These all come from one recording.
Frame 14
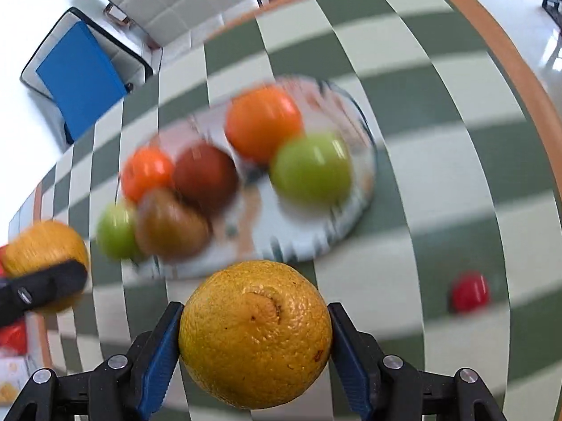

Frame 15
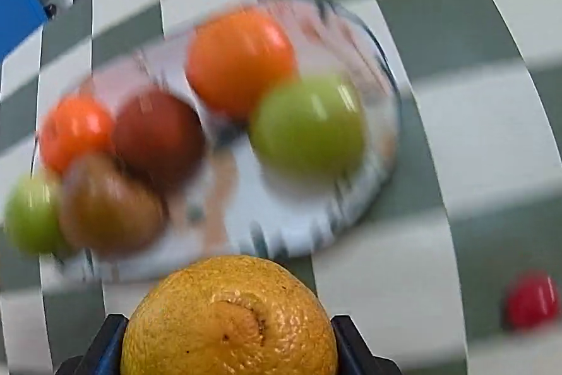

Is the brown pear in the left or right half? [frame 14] left
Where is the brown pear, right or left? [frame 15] left
